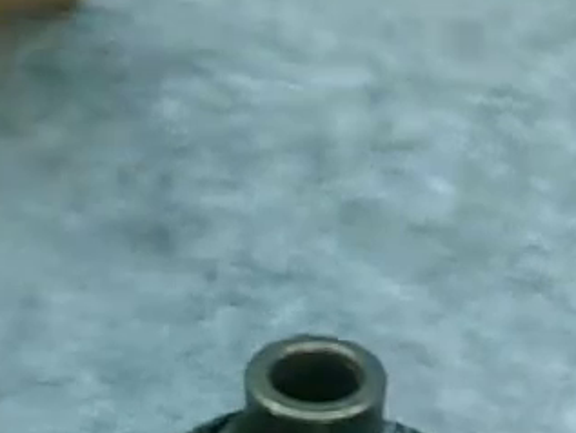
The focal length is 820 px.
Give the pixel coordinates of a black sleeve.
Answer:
(313,392)

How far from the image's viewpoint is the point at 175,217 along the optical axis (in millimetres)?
182

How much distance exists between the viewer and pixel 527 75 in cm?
16.9

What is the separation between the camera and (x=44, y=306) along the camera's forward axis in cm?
18.5

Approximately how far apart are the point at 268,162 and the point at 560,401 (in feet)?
0.258

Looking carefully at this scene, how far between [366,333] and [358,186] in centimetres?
3.1

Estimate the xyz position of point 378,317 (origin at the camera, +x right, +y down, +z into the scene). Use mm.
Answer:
(19, 21, 165)

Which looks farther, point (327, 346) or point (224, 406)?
point (224, 406)

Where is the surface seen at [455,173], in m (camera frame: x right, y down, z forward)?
(0.035, -0.009, 0.168)

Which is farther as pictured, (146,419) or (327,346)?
(146,419)

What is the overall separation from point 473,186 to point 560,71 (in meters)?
0.030

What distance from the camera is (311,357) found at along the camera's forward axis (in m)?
0.113

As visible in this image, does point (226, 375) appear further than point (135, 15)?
No

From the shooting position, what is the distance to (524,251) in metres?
0.161

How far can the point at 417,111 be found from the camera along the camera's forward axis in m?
0.174

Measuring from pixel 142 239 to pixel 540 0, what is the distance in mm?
99

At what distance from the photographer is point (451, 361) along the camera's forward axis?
0.160 meters

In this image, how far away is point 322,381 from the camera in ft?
0.375
